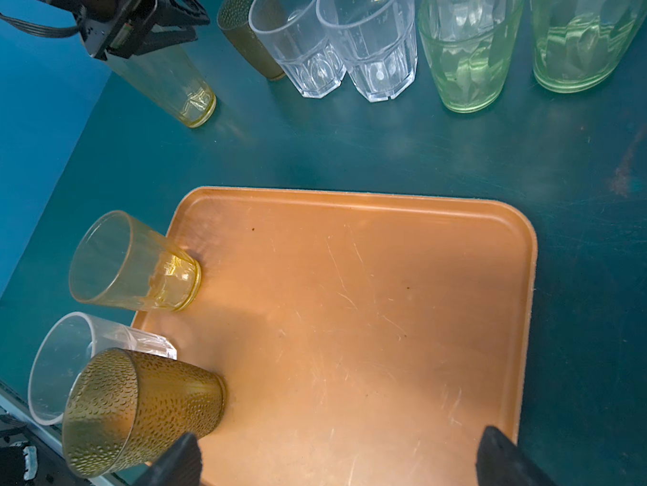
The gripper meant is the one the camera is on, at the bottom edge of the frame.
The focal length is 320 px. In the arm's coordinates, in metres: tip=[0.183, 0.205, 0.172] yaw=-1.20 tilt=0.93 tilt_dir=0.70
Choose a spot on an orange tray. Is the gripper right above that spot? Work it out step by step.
Orange tray: at (355, 317)
Where the gripper would land: (417, 424)
Gap right in the picture ≈ -0.043 m
Gap up in the picture ≈ 0.076 m
Picture right, in the arm's axes = (cos(yaw), sin(yaw)) = (cos(-1.20), sin(-1.20)) = (0.362, -0.932)
Picture up, in the arm's axes = (-sin(yaw), cos(yaw)) = (0.932, 0.362)
Move = gap right · picture right + gap up · picture up = -0.043 · (0.362, -0.932) + 0.076 · (0.932, 0.362) = (0.055, 0.068) m
New position = tip + move = (0.183, 0.205) + (0.055, 0.068) = (0.238, 0.273) m
Length of the move = √(0.055² + 0.068²) = 0.087 m
Lined up (within 0.02 m)? 0.087 ≥ 0.02, so no
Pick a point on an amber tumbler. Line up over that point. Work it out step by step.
Amber tumbler: at (142, 399)
Where the gripper would land: (417, 424)
Gap right in the picture ≈ -0.160 m
Gap up in the picture ≈ 0.016 m
Picture right, in the arm's axes = (cos(yaw), sin(yaw)) = (cos(-1.20), sin(-1.20)) = (0.362, -0.932)
Picture up, in the arm's axes = (-sin(yaw), cos(yaw)) = (0.932, 0.362)
Move = gap right · picture right + gap up · picture up = -0.160 · (0.362, -0.932) + 0.016 · (0.932, 0.362) = (-0.043, 0.155) m
New position = tip + move = (0.183, 0.205) + (-0.043, 0.155) = (0.140, 0.360) m
Length of the move = √((-0.043)² + 0.155²) = 0.161 m
Lined up before the move (within 0.02 m)? 0.161 ≥ 0.02, so no
